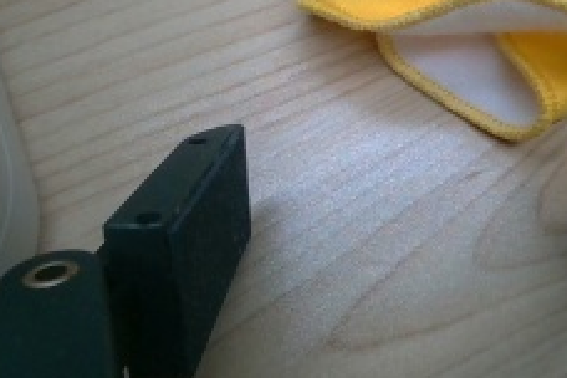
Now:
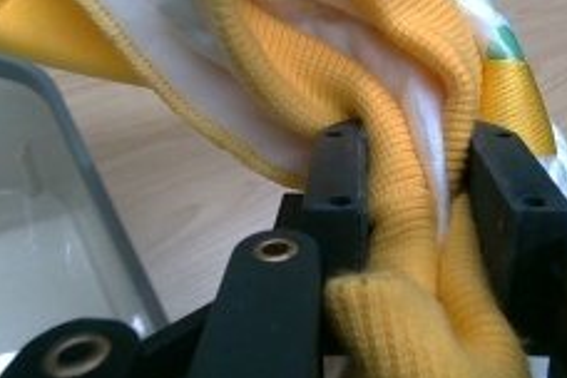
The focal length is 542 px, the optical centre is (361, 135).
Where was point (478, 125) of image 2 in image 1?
moved
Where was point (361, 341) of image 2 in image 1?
moved
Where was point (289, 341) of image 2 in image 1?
on the gripper
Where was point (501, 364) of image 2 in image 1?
moved
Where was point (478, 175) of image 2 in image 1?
on the gripper
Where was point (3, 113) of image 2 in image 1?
out of view
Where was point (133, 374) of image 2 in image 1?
on the gripper
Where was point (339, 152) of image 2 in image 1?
on the gripper
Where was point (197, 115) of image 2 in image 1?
moved
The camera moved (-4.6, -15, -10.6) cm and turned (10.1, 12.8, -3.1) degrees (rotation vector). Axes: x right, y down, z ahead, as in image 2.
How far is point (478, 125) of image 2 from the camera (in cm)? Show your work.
In image 1: it moved, so can't triangulate
Depth ≈ 10.7 cm
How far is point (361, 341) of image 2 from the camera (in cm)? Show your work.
In image 1: it moved, so can't triangulate
Depth ≈ 6.7 cm
